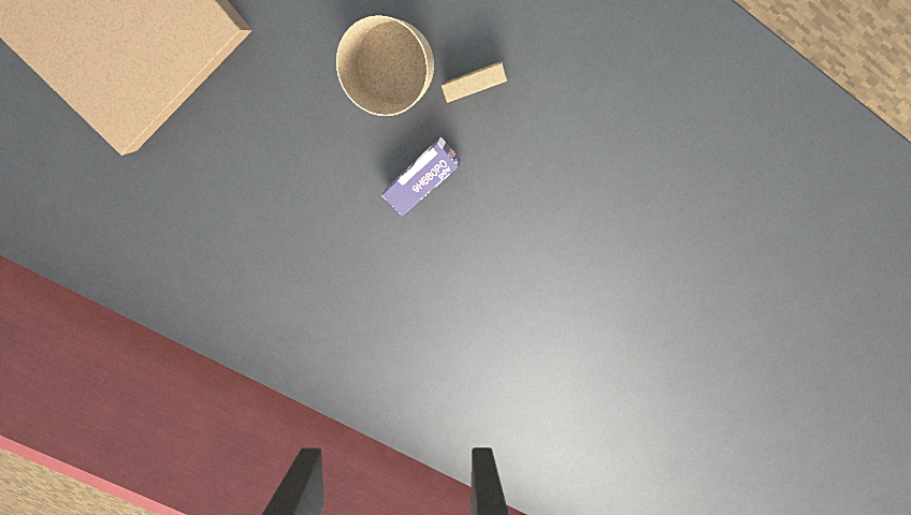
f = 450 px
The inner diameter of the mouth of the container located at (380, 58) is 0.070 m.
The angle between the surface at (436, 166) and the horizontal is 0°.
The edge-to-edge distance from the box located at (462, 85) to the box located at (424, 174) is 0.035 m.
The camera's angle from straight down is 27°.
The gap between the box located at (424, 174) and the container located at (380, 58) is 0.038 m.
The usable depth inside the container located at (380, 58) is 0.051 m.
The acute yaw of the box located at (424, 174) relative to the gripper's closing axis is 43°.
